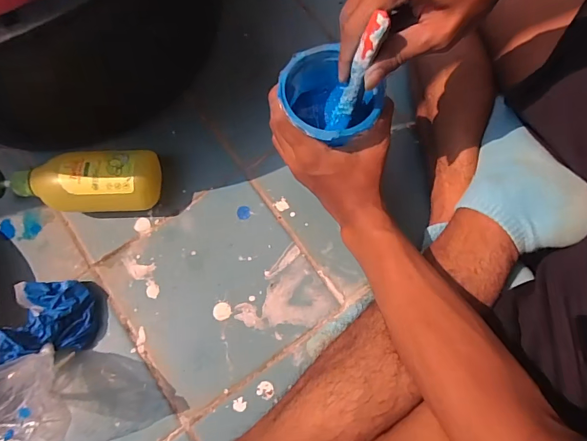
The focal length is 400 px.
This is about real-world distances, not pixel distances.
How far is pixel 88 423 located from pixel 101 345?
0.246 feet

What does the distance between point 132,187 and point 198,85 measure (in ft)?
0.571

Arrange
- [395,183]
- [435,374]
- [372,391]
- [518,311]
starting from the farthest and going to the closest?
1. [395,183]
2. [518,311]
3. [372,391]
4. [435,374]

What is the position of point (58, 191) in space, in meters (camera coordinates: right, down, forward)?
(-0.250, -0.031, 0.440)

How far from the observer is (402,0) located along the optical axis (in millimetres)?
254

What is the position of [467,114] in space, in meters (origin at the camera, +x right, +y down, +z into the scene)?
(0.188, -0.114, 0.424)

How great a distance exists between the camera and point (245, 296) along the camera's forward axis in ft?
1.463

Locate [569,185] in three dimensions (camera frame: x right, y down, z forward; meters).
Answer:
(0.251, -0.032, 0.352)

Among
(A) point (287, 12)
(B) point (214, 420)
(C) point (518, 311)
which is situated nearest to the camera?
(C) point (518, 311)

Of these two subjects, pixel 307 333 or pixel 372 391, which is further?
pixel 307 333

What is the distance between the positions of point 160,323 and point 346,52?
13.12 inches

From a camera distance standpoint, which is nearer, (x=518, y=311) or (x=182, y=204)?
(x=518, y=311)

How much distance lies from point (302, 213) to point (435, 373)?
0.252 metres

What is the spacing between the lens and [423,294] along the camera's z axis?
0.292m

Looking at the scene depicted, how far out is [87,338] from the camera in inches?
16.92

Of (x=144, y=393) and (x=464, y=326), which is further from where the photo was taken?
(x=144, y=393)

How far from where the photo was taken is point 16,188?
0.455 metres

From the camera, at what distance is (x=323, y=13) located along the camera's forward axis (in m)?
0.562

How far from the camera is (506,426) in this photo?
0.728 ft

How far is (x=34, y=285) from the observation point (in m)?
0.437

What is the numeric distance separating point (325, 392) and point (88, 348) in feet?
0.909

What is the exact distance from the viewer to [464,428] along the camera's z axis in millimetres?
236

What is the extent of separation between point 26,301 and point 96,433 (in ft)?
0.506
